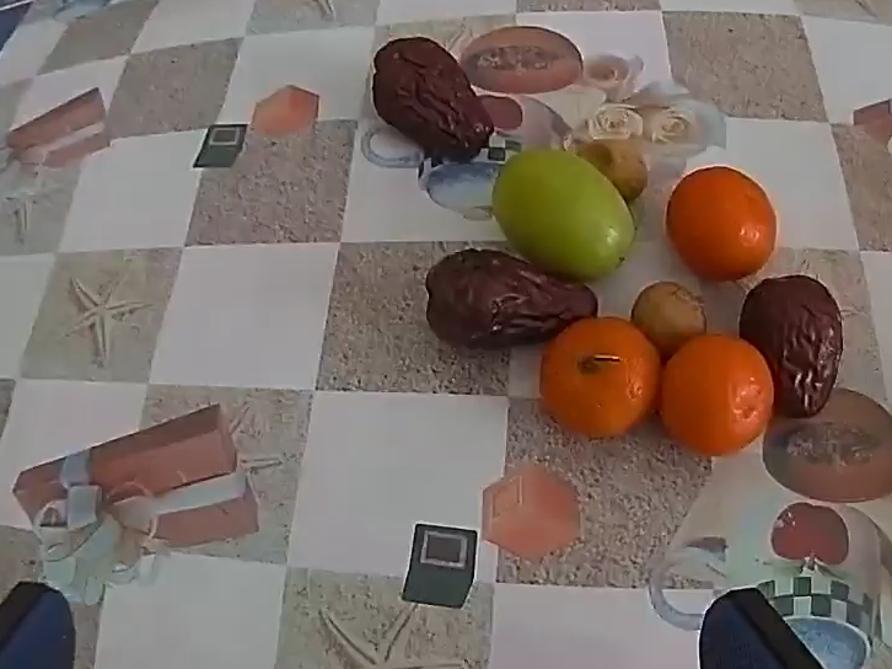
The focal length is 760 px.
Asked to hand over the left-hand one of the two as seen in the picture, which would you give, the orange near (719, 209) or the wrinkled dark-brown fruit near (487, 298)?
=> the wrinkled dark-brown fruit
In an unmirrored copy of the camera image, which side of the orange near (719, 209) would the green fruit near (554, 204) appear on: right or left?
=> left
